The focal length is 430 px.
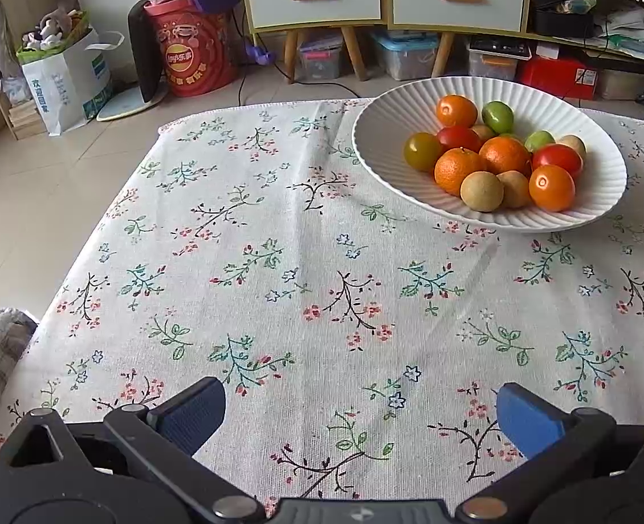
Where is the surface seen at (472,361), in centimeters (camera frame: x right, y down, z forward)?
(8.0, 5.3, 21.4)

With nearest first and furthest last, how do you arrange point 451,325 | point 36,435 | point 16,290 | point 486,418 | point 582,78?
point 36,435 < point 486,418 < point 451,325 < point 16,290 < point 582,78

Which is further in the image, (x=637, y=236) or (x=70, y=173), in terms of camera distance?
(x=70, y=173)

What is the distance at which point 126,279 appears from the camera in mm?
290

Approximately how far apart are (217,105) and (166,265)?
1.027 meters

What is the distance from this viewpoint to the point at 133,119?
1242 millimetres

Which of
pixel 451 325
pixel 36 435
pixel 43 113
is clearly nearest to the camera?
pixel 36 435

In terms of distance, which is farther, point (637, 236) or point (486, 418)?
point (637, 236)

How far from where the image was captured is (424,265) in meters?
0.265

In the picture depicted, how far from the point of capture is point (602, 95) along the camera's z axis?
104.7 centimetres

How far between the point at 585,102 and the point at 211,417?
1.336m

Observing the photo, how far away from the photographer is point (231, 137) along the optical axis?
1.326 ft

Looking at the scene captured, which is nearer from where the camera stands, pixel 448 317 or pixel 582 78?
pixel 448 317

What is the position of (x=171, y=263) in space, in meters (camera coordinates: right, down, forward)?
(-0.109, 0.001, 0.295)

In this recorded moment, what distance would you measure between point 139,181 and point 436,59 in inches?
40.24

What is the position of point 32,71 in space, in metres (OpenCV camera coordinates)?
(-1.004, -0.657, 1.094)

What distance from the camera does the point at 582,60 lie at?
97.4 centimetres

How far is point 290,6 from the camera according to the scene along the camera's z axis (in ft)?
3.302

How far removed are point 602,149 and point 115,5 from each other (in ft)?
5.356

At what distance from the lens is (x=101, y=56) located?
1248 mm

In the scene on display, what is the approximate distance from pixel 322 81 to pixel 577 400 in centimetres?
119.9

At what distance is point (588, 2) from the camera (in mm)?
813

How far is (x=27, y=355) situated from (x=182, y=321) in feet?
0.439
